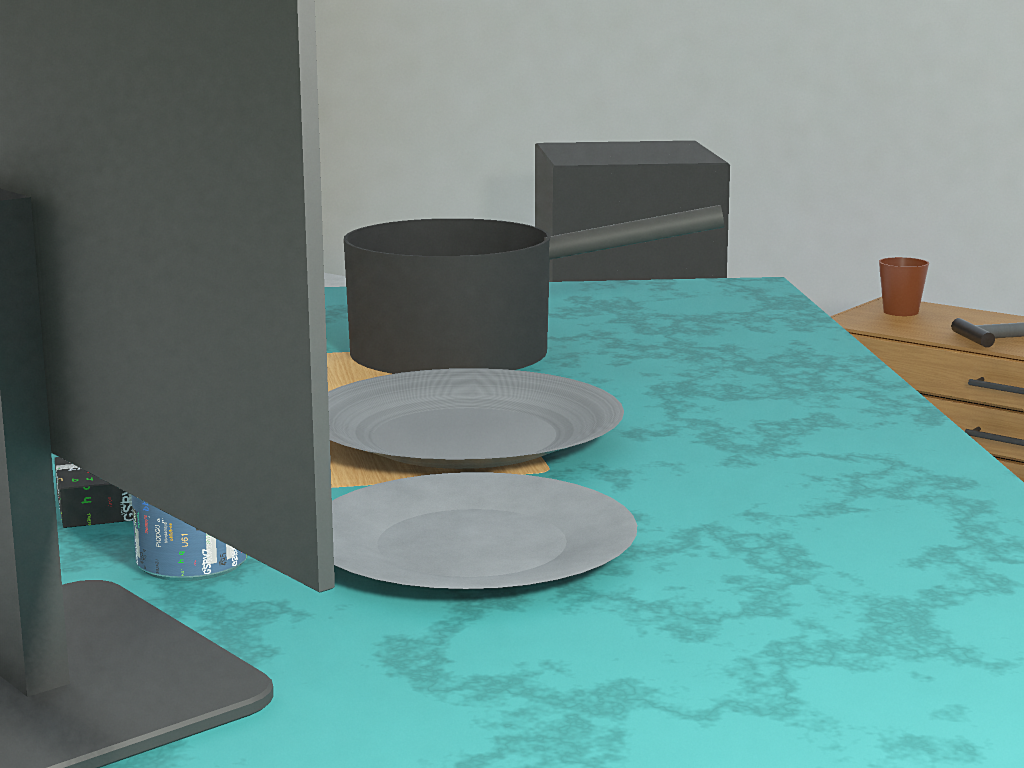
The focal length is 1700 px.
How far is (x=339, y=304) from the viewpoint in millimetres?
1878

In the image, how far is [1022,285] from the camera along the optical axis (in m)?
4.199

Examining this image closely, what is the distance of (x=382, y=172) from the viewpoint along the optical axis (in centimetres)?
544.7

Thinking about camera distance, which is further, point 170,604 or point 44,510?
point 170,604

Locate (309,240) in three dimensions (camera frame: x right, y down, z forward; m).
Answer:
(-0.081, -0.057, 0.678)

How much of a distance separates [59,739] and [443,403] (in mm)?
648

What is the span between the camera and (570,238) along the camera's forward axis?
1633 millimetres

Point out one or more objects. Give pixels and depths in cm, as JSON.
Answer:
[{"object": "pot", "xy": [470, 290], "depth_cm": 156.1}]

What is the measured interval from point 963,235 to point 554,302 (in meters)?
2.635

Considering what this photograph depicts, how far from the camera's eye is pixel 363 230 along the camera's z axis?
1.689m

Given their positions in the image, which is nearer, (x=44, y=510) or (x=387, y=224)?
(x=44, y=510)

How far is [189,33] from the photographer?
71.7cm

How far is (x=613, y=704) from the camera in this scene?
0.931 metres

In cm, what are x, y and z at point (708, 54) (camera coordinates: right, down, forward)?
(53.3, -89.5, 461.1)

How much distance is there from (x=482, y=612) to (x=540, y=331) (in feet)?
2.000

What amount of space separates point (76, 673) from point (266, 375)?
315 millimetres

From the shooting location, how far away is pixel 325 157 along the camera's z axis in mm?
5591

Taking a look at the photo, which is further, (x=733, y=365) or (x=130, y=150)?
(x=733, y=365)
